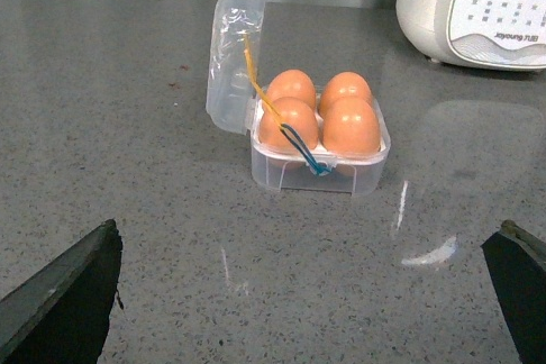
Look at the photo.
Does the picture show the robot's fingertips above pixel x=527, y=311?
Yes
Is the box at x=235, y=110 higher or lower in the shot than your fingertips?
Higher
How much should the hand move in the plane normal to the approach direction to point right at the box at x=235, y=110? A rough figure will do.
27 mm to the left, 64 mm down
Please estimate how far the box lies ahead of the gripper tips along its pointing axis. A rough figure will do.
Roughly 196 mm
